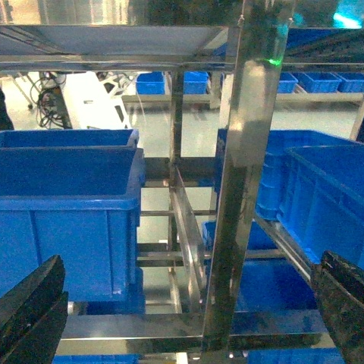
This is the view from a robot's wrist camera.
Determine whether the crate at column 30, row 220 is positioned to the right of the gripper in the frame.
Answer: No
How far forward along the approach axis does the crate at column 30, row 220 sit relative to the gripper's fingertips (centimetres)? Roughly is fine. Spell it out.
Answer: Twenty-five centimetres
